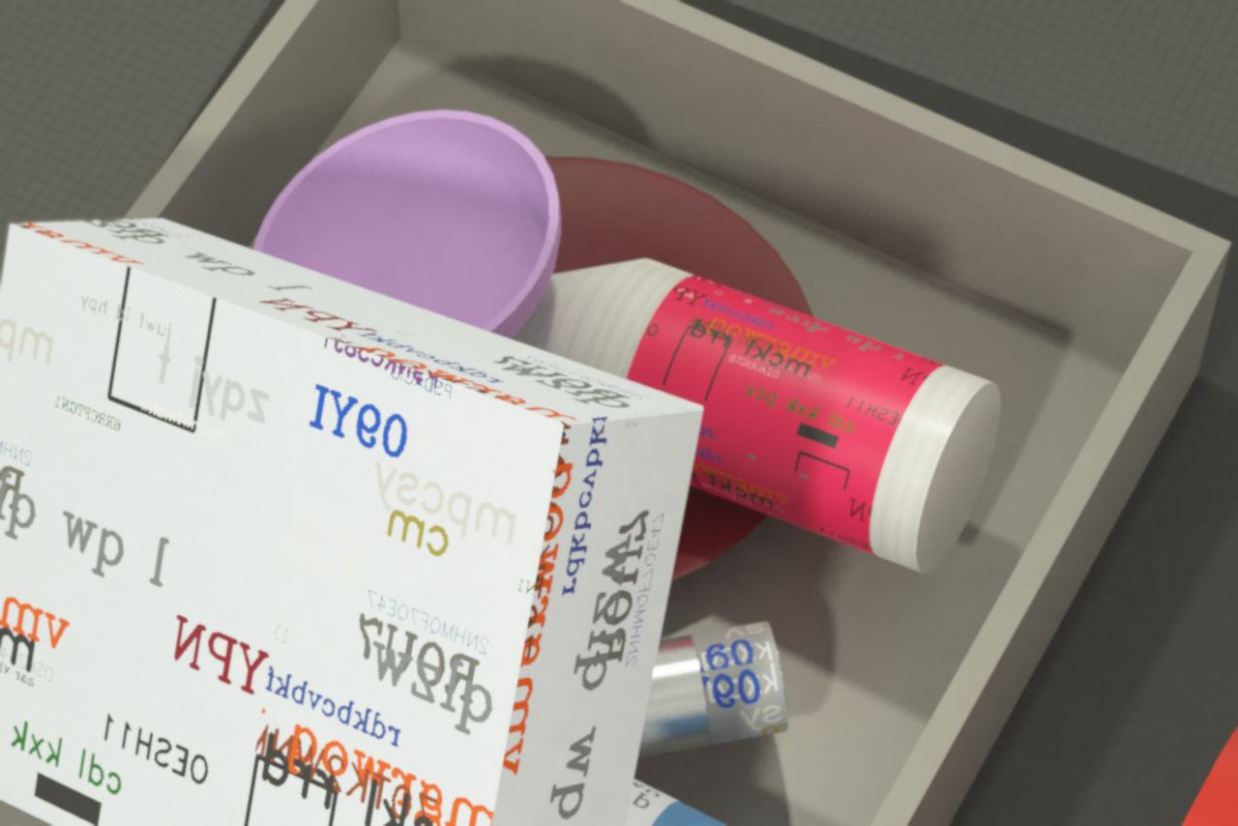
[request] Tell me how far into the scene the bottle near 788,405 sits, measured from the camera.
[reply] approx. 3.7 ft
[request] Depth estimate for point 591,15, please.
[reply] approx. 4.0 ft
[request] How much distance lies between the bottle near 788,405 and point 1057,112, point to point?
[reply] approx. 4.2 ft
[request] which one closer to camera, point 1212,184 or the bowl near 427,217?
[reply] the bowl near 427,217
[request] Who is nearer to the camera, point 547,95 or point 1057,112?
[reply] point 547,95
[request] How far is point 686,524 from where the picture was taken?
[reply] approx. 3.9 ft
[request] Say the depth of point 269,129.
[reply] approx. 4.0 ft
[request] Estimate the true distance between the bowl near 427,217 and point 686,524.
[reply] approx. 0.4 ft
